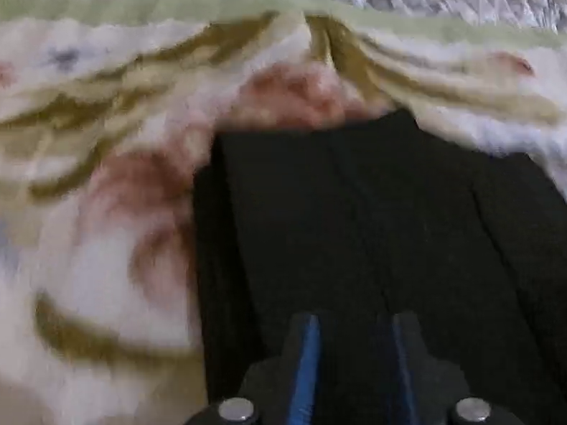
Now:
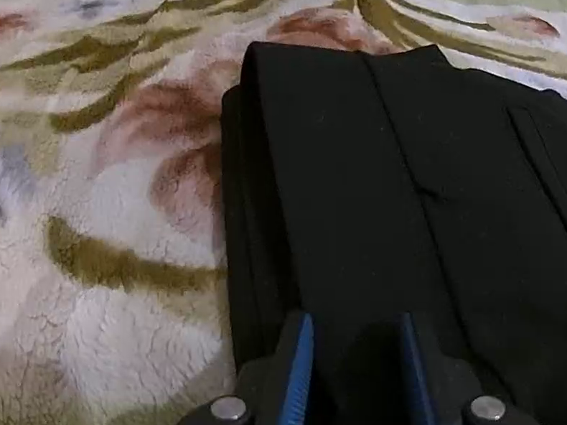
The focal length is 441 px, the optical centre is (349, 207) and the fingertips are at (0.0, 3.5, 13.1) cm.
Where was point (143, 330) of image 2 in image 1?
[128, 410]
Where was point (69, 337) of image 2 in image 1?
[62, 417]
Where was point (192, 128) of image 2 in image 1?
[167, 200]
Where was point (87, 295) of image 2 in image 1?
[76, 375]
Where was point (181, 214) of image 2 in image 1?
[158, 294]
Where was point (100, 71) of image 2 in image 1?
[75, 134]
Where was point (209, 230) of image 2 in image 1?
[184, 313]
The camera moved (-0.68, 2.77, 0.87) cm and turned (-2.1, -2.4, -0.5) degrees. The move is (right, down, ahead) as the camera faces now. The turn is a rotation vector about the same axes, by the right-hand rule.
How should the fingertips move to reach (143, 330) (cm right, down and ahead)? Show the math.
Match in image 1: (128, 410)
Lens distortion: too large to triangulate
Depth by eye ≈ 13.1 cm
Right of the camera ≈ -6.8 cm
Down from the camera ≈ 4.1 cm
Offset = (right, down, depth) − fingertips = (-6.8, 4.1, 13.1) − (0.0, 3.5, 13.1) = (-6.8, 0.6, 0.0) cm
Between the fingers? no
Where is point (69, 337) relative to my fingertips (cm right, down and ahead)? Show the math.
Match in image 1: (62, 417)
Lens distortion: too large to triangulate
Depth by eye ≈ 12.1 cm
Right of the camera ≈ -9.3 cm
Down from the camera ≈ 4.3 cm
Offset = (right, down, depth) − fingertips = (-9.3, 4.3, 12.1) − (0.0, 3.5, 13.1) = (-9.3, 0.8, -1.0) cm
Between the fingers? no
